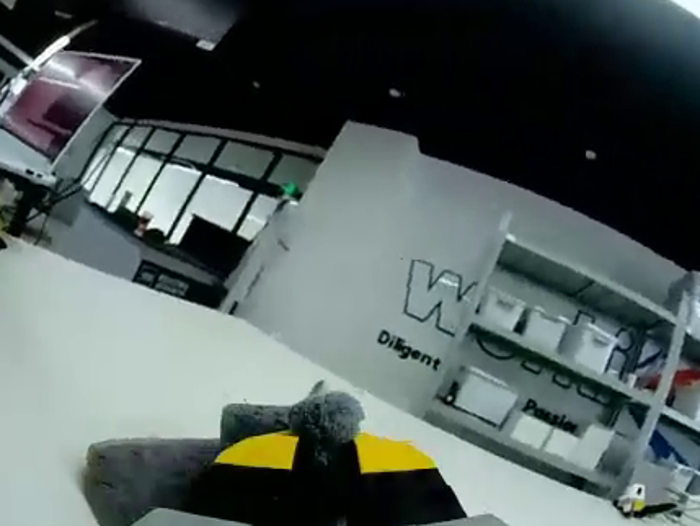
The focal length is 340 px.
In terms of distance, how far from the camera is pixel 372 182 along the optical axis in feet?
9.776

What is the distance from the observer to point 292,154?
406.2 centimetres

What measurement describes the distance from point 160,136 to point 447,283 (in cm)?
503.9

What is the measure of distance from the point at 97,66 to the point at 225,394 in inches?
24.03

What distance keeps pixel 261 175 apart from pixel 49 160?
3916mm

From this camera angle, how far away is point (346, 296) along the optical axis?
110.93 inches

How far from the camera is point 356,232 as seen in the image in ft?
9.562

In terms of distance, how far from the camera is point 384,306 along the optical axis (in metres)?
2.738

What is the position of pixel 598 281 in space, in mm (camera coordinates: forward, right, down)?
(1817, 1616, 102)

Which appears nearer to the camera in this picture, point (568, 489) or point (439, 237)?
point (568, 489)

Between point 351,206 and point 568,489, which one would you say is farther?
point 351,206

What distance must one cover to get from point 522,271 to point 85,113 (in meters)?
2.697

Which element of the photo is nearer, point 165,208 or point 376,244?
point 376,244

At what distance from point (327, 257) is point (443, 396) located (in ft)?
4.781

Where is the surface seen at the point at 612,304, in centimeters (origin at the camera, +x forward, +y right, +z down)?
(196.8, 192.7, 27.6)

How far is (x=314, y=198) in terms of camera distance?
10.013ft

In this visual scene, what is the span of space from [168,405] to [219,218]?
414.2cm

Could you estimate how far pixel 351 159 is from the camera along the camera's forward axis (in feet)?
10.064

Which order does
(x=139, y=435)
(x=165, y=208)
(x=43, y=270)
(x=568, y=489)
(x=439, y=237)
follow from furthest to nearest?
(x=165, y=208)
(x=439, y=237)
(x=568, y=489)
(x=43, y=270)
(x=139, y=435)

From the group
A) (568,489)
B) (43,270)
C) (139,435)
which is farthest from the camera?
(568,489)

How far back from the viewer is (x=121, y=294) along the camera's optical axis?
0.559m

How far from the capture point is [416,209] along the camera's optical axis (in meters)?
2.895

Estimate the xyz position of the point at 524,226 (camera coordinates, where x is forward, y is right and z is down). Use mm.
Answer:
(2632, 1470, -315)
